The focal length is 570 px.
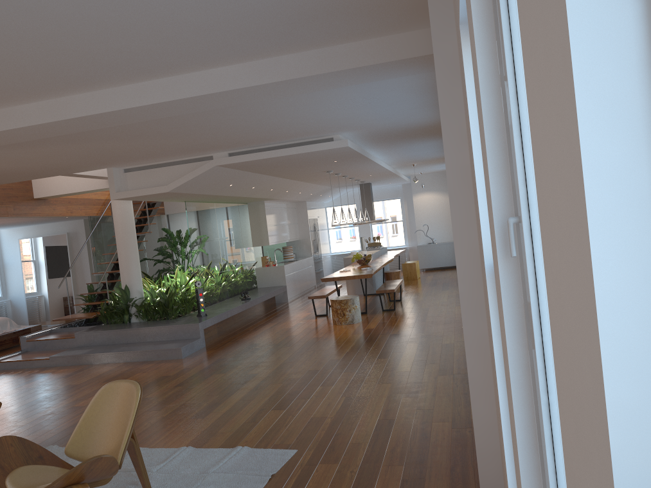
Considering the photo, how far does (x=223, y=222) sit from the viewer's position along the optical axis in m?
11.2

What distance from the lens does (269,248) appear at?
13.7 m

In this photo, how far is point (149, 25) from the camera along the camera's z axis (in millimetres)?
3194

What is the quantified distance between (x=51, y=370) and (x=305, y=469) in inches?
220

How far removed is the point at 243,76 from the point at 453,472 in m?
3.00

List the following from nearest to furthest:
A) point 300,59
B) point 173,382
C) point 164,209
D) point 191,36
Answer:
point 191,36, point 300,59, point 173,382, point 164,209

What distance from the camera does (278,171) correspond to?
9122 millimetres

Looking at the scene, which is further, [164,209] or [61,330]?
[164,209]

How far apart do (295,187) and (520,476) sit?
1080 centimetres

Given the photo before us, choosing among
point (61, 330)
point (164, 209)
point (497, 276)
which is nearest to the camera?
point (497, 276)

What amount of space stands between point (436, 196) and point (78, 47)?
44.3 feet

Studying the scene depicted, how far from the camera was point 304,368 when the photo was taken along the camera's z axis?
6395mm

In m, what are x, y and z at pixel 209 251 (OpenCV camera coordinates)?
(-2.13, 0.14, 10.46)

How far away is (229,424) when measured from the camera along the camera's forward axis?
4.79m

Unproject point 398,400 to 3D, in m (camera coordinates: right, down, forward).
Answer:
(0.63, 1.35, 4.92)

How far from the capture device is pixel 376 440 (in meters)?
4.07

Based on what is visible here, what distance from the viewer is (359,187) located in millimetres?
15746

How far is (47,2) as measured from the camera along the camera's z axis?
9.07 ft

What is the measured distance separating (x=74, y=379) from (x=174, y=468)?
3.83 meters

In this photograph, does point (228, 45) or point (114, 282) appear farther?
point (114, 282)

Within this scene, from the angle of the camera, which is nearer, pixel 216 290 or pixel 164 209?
pixel 216 290

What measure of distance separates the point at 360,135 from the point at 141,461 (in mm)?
5129

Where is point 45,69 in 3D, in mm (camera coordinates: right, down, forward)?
(-1837, -1147, 3747)
